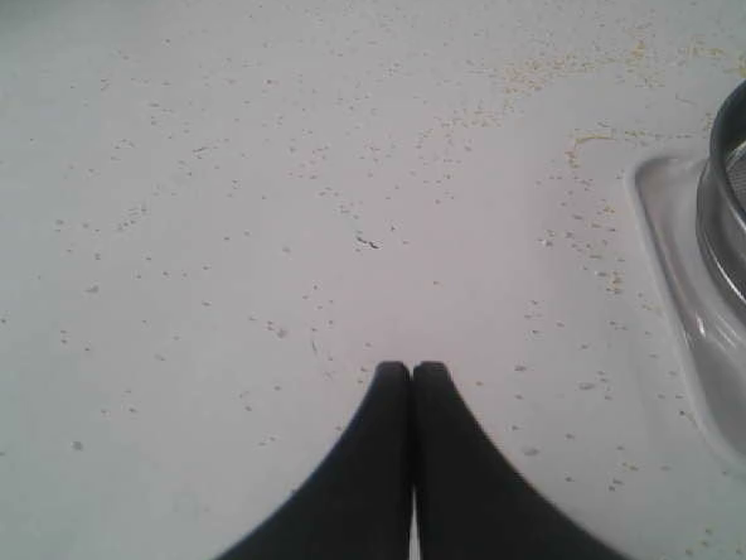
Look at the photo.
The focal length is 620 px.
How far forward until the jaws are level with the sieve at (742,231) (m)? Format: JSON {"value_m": 0.132}
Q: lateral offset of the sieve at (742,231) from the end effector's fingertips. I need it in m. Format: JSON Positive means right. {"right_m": 0.133}
